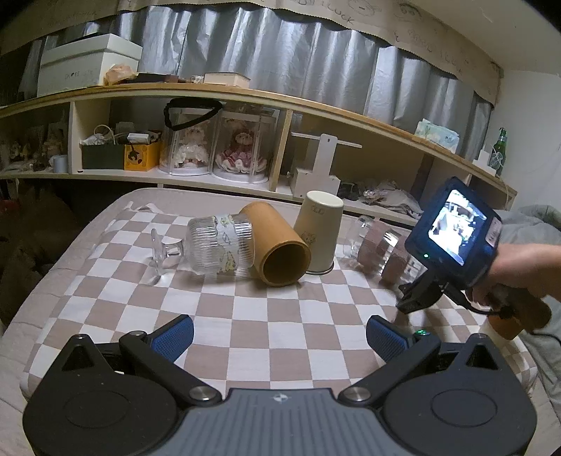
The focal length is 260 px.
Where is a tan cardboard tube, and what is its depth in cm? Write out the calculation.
Pixel: (283, 257)
Edge pixels: (254, 258), (290, 226)
Size in the image = √((290 − 254)² + (258 − 226)²) = 48 px
Real size ≈ 6.3 cm
Distance from the camera = focal length × real size ÷ size in the image = 260 × 6.3 ÷ 48 = 34.1 cm
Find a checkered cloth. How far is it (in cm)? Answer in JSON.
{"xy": [301, 334], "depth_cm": 28.1}
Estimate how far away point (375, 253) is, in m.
0.39
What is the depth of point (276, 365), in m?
0.24
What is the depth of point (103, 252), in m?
0.32
